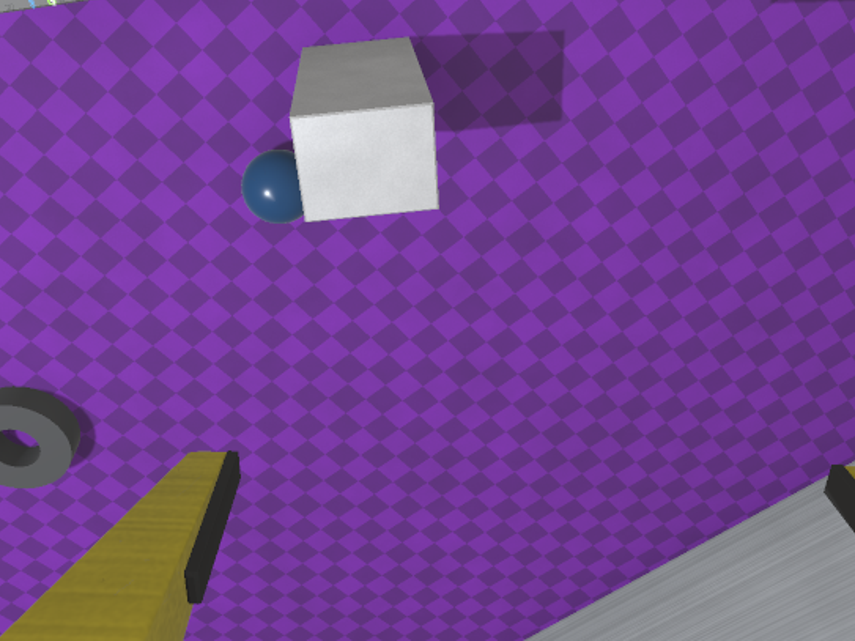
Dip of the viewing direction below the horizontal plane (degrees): 56°
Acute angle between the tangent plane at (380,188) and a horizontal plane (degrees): 0°
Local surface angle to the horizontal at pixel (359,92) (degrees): 90°
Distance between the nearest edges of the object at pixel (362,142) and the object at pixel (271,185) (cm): 1.1 cm
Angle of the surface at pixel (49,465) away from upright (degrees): 90°
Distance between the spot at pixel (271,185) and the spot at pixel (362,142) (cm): 10.3 cm
